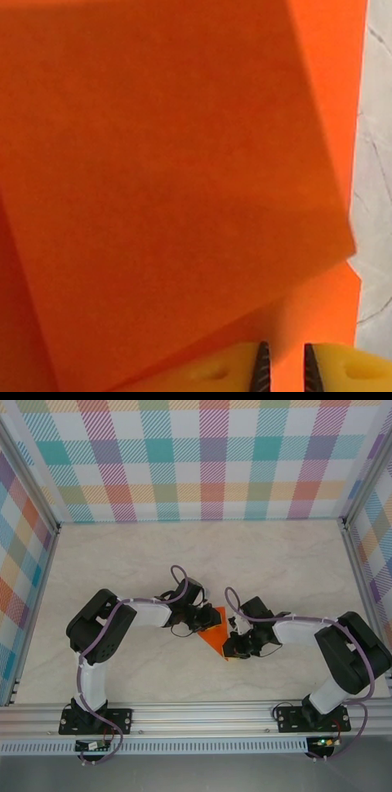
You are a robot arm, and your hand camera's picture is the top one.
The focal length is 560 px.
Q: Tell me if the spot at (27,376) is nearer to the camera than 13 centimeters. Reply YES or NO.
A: YES
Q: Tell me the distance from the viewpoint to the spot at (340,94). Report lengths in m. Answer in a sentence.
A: In camera coordinates, the spot at (340,94) has a depth of 0.088 meters.
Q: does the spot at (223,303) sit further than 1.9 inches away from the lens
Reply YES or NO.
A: YES
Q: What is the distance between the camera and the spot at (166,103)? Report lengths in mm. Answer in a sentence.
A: From the viewpoint of this photo, the spot at (166,103) is 69 millimeters away.
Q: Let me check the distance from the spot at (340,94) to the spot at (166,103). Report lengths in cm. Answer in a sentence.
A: The real-world distance between the spot at (340,94) and the spot at (166,103) is approximately 3.3 centimeters.
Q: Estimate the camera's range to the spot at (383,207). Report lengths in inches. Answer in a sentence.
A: The camera sees the spot at (383,207) at a depth of 4.4 inches.
